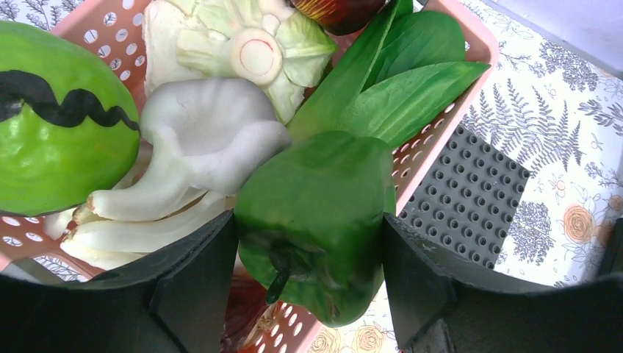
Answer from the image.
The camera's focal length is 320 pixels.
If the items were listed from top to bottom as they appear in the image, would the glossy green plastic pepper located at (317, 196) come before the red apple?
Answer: no
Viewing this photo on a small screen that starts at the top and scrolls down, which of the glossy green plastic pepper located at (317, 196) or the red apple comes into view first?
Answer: the red apple
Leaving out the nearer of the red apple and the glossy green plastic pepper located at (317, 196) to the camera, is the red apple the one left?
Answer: yes
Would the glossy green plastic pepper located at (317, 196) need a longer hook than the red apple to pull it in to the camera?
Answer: no
